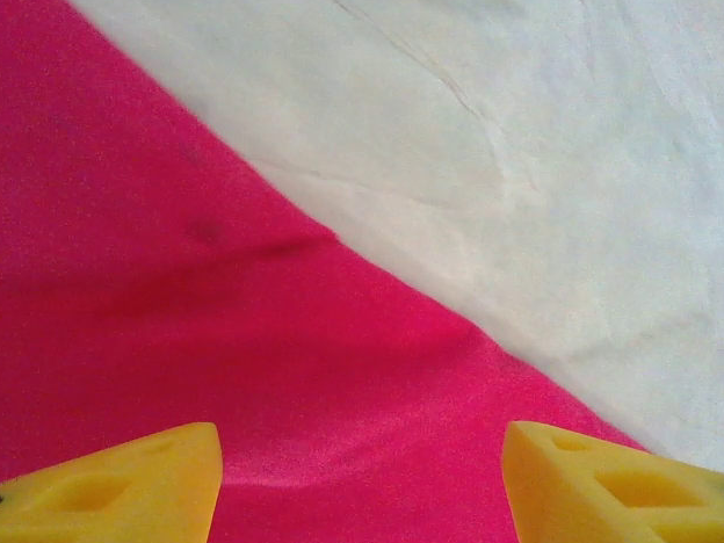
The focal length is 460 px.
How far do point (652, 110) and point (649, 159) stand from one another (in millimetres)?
20

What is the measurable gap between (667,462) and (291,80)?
0.401ft

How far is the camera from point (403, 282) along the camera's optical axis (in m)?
0.160

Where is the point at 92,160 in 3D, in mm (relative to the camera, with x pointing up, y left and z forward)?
(28, 67, 112)

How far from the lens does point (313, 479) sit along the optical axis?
0.155 metres

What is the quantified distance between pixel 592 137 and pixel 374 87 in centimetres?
9.7

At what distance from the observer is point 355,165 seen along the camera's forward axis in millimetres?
142

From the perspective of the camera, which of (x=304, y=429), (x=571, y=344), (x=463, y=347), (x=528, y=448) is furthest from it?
(x=571, y=344)

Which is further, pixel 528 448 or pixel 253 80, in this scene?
pixel 253 80

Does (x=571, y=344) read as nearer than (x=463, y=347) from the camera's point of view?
No

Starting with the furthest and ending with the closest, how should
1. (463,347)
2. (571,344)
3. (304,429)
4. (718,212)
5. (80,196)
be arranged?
(718,212)
(571,344)
(463,347)
(304,429)
(80,196)

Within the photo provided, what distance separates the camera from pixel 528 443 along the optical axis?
0.080m

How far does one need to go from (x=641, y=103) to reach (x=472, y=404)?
141 millimetres

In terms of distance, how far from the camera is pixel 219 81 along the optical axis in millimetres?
121

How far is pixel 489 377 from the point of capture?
0.181 m

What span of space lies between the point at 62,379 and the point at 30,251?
0.035m

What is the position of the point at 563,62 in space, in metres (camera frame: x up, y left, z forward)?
(0.076, -0.073, 0.166)

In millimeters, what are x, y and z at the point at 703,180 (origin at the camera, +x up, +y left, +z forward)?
(44, -163, 217)

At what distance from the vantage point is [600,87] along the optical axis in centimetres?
17.6

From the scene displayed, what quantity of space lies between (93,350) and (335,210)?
79 mm

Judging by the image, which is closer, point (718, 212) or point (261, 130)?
point (261, 130)

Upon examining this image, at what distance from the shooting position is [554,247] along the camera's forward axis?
0.187m

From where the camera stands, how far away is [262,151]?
0.425ft
